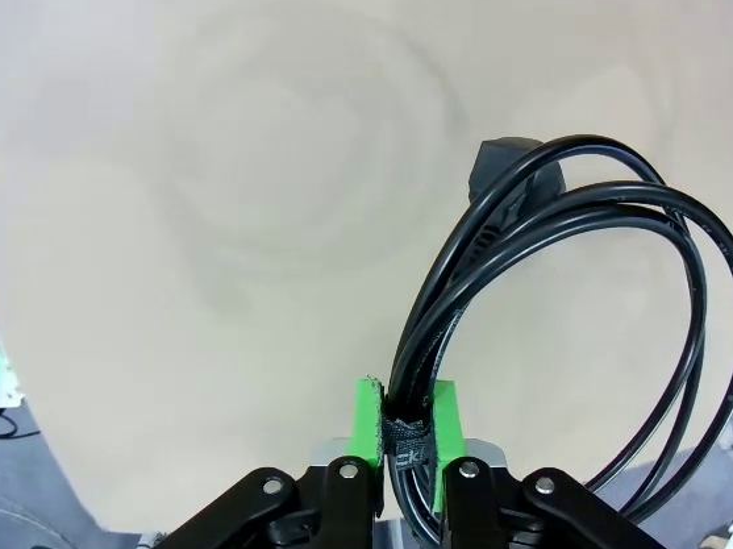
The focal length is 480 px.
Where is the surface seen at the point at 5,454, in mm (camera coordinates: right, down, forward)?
(-1460, 696, 1403)

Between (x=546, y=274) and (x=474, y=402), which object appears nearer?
(x=546, y=274)

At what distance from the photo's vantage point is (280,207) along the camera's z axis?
26.4cm

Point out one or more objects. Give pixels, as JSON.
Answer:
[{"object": "cable", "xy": [604, 217]}]

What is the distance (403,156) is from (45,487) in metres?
1.99

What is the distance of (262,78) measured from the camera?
240mm

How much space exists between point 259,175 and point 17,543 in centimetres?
250.7

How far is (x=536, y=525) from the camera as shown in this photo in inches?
3.46

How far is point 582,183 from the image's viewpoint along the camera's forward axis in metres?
0.27

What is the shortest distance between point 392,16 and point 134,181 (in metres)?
0.17

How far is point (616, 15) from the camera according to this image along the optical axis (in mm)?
229

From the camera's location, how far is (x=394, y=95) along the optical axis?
246 mm

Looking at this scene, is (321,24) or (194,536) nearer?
(194,536)

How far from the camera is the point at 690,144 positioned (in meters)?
0.25

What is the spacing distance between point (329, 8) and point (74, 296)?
24.1cm

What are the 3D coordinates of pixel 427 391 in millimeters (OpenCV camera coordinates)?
(18, 34, 135)

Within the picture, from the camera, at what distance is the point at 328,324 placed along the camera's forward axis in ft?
0.95

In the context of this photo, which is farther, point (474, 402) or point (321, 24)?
point (474, 402)
